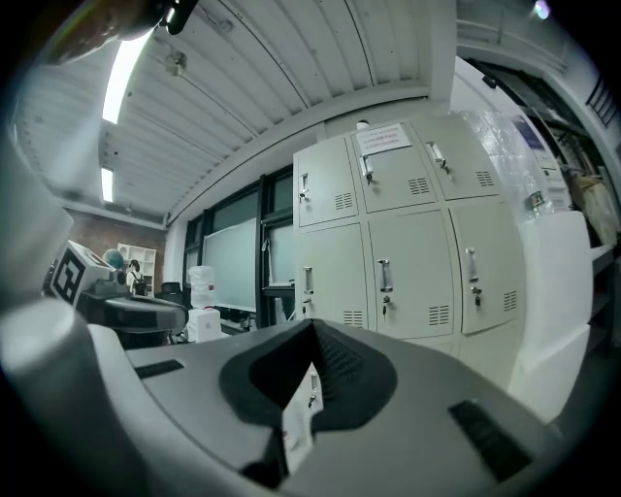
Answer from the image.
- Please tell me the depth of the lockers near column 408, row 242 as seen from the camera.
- Approximately 0.443 meters
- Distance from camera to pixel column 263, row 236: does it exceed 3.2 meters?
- No
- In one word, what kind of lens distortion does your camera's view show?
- Fisheye
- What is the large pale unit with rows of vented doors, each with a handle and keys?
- It is a bank of metal lockers.
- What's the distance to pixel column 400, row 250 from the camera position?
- Approximately 0.452 meters
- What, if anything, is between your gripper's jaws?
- Nothing that's clearly being held
